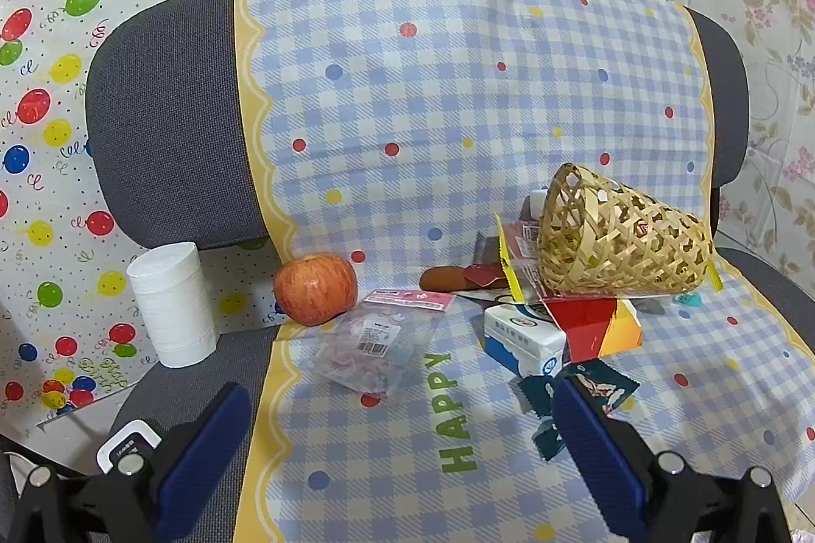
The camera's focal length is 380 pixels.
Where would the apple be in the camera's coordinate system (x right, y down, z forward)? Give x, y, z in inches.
[-3.1, 0.2, 13.4]
